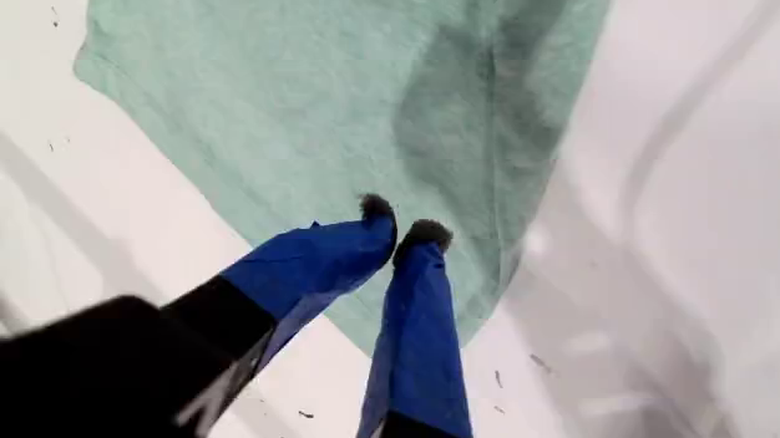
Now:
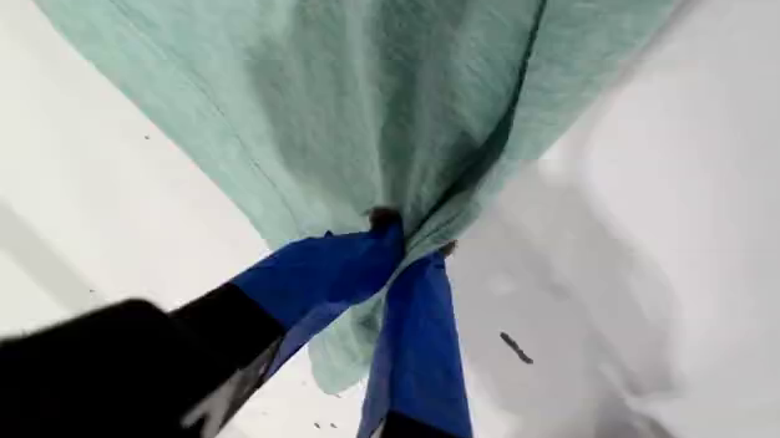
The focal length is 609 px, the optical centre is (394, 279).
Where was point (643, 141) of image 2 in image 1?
[585, 177]
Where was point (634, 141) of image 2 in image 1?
[580, 178]
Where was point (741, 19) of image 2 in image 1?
[618, 86]
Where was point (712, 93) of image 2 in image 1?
[618, 136]
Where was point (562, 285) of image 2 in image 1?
[564, 300]
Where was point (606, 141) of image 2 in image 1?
[562, 182]
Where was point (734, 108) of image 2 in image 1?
[635, 142]
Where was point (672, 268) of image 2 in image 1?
[637, 268]
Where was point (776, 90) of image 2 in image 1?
[657, 124]
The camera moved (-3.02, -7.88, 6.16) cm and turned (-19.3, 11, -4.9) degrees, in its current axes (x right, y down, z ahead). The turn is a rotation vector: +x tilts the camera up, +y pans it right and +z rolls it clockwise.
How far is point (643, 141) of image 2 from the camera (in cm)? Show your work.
In image 1: (585, 177)
Lens distortion: small
Without the rotation = (585, 177) rotated by (19.3, -11, 4.9) degrees = (494, -32)
Disparity in y = -32 - 141 = -173 px
Pixels from centre = -32 - 279 = -311 px
Depth = (focal length * move down - pixels from centre * move ahead) / disparity = (609 * (-7.88) - (-311) * 6.16) / (-173) = (-4798.92 - (-1915.76)) / (-173) = -2883.16 / (-173) = 16.7 cm
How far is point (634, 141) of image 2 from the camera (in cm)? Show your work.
In image 1: (580, 178)
Lens distortion: small
Without the rotation = (580, 178) rotated by (19.3, -11, 4.9) degrees = (489, -32)
Disparity in y = -32 - 141 = -173 px
Pixels from centre = -32 - 279 = -311 px
Depth = (focal length * move down - pixels from centre * move ahead) / disparity = (609 * (-7.88) - (-311) * 6.16) / (-173) = (-4798.92 - (-1915.76)) / (-173) = -2883.16 / (-173) = 16.7 cm
